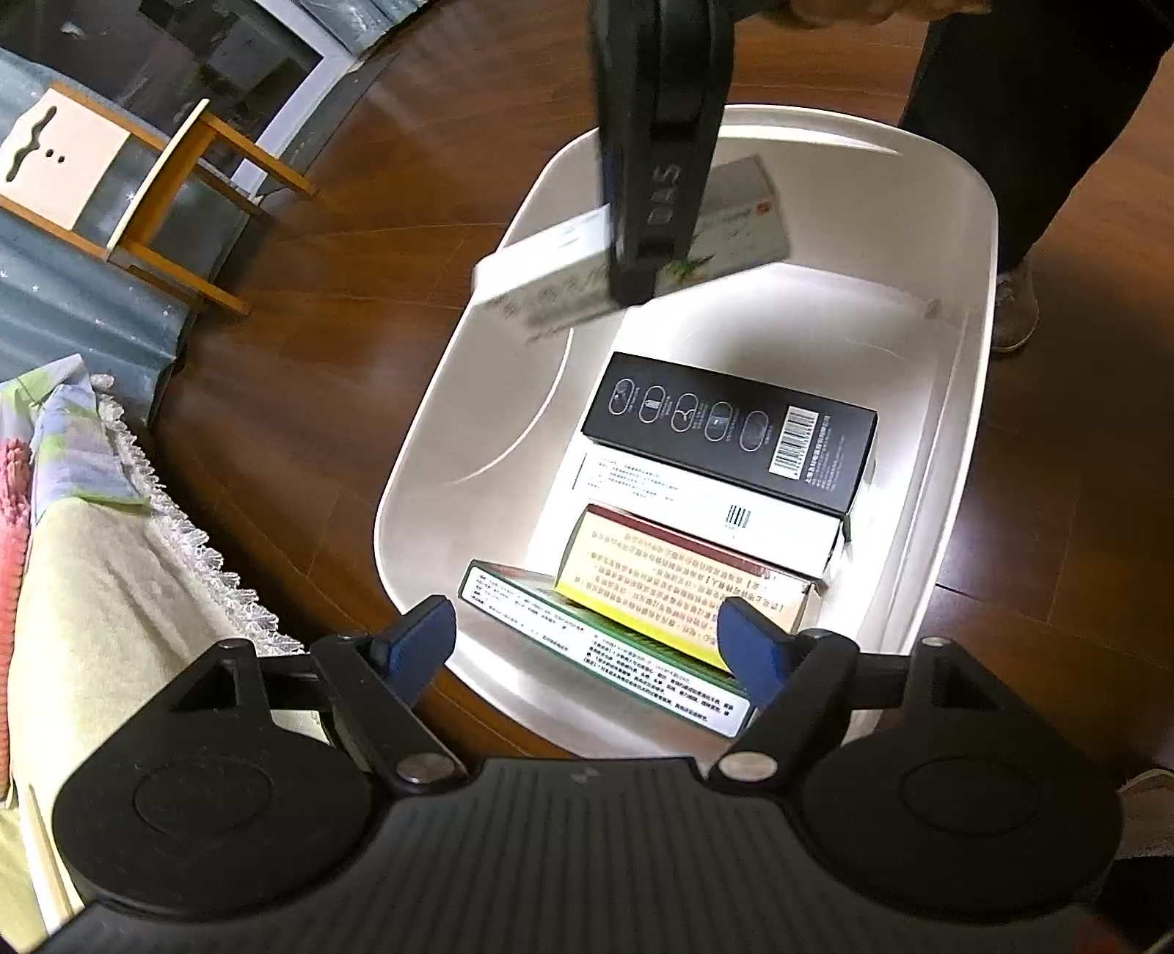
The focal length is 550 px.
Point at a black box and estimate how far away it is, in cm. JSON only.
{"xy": [789, 445], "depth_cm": 21.5}
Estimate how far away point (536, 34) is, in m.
0.869
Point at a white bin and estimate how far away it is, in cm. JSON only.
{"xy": [894, 220], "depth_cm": 22.6}
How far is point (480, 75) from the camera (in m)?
0.908
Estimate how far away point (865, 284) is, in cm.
28.5
